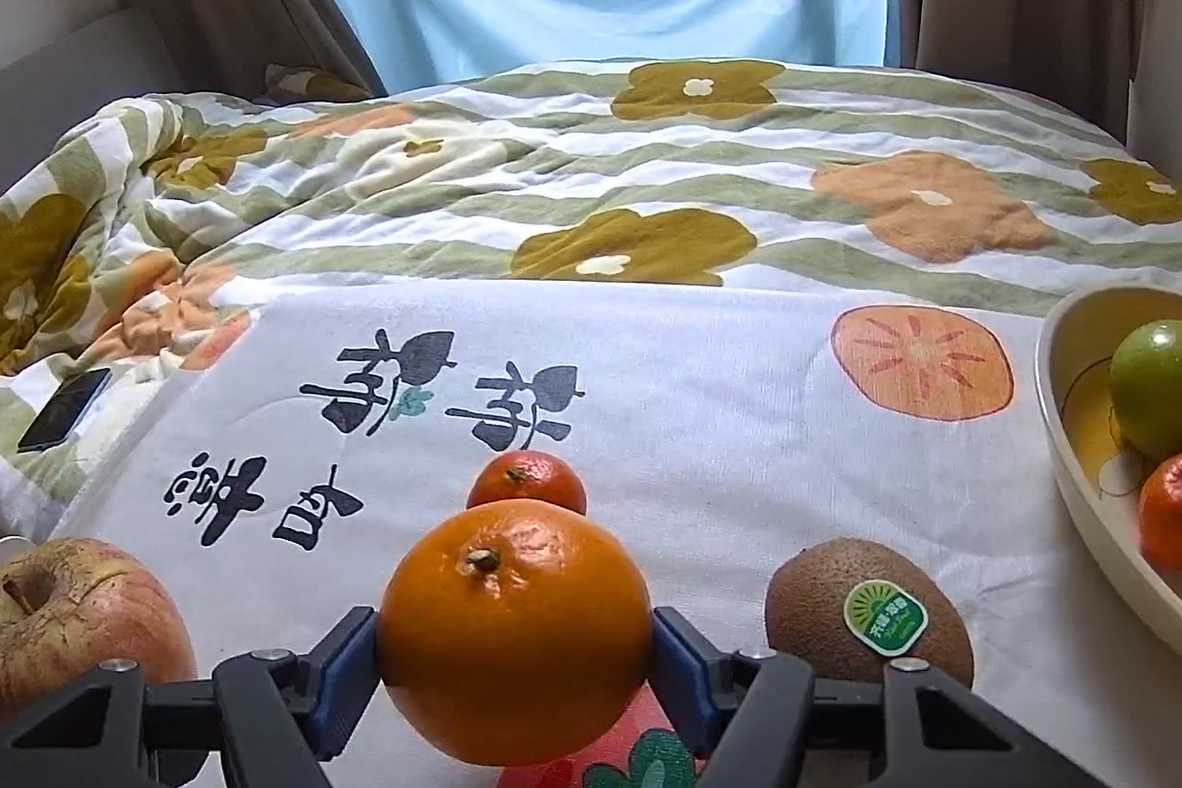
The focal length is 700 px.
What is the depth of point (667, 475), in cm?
24.0
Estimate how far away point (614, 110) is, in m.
1.007
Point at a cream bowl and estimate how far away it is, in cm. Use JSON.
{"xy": [1082, 479], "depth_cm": 15.6}
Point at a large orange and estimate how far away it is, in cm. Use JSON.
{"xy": [515, 634], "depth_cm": 11.7}
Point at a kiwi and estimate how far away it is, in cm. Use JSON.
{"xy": [870, 625], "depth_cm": 14.6}
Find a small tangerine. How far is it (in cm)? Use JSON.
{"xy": [528, 481], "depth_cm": 21.2}
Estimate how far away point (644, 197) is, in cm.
75.1
